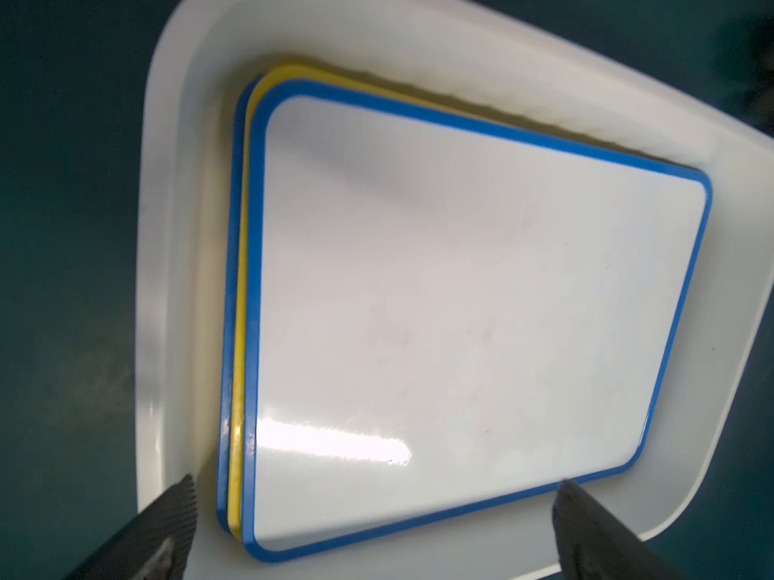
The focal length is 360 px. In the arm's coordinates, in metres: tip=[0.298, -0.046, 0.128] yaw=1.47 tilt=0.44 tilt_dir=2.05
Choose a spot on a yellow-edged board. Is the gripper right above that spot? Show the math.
Yellow-edged board: pixel (242, 325)
Spot straight below the gripper: (310, 349)
Gap right in the image ~ -0.028 m
Gap up in the image ~ 0.014 m
Image right, in the arm's axes = (cos(yaw), sin(yaw)) = (cos(1.47), sin(1.47)) = (0.101, 0.995)
Image up, in the arm's axes = (-sin(yaw), cos(yaw)) = (-0.995, 0.101)
Move = gap right * image right + gap up * image up = -0.028 * (0.101, 0.995) + 0.014 * (-0.995, 0.101) = (-0.017, -0.026) m
New position = tip + move = (0.298, -0.046) + (-0.017, -0.026) = (0.281, -0.072) m
Distance to move = sqrt((-0.017)**2 + (-0.026)**2) = 0.031 m
Lined up (within 0.02 m)? 0.031 >= 0.02, so no
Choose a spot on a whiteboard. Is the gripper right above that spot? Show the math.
Whiteboard: pixel (465, 297)
Spot straight below the gripper: (310, 349)
Gap right in the image ~ 0.083 m
Gap up in the image ~ 0.014 m
Image right, in the arm's axes = (cos(yaw), sin(yaw)) = (cos(1.47), sin(1.47)) = (0.101, 0.995)
Image up, in the arm's axes = (-sin(yaw), cos(yaw)) = (-0.995, 0.101)
Move = gap right * image right + gap up * image up = 0.083 * (0.101, 0.995) + 0.014 * (-0.995, 0.101) = (-0.006, 0.084) m
New position = tip + move = (0.298, -0.046) + (-0.006, 0.084) = (0.292, 0.038) m
Distance to move = sqrt((-0.006)**2 + 0.084**2) = 0.084 m
Lined up (within 0.02 m)? 0.084 >= 0.02, so no
